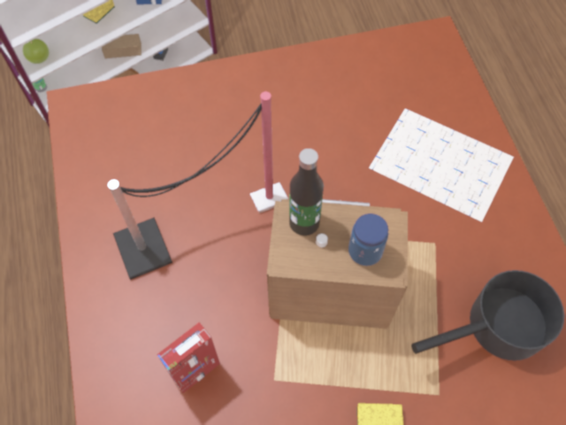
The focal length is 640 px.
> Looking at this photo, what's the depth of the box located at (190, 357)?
3.9 ft
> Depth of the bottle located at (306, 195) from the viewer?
3.6 ft
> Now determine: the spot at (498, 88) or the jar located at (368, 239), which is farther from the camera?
the spot at (498, 88)
